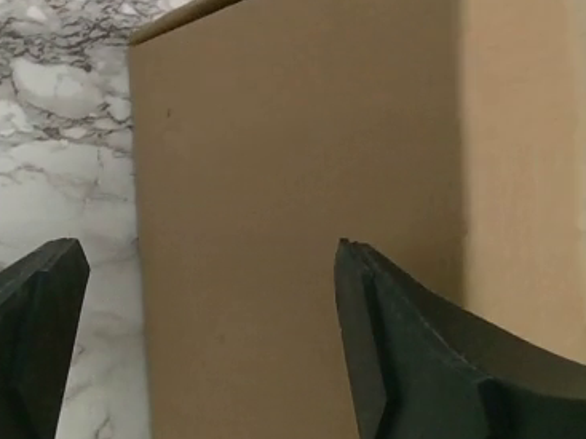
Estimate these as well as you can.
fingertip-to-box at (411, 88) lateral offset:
Right: 47 mm
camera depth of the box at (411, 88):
143 mm
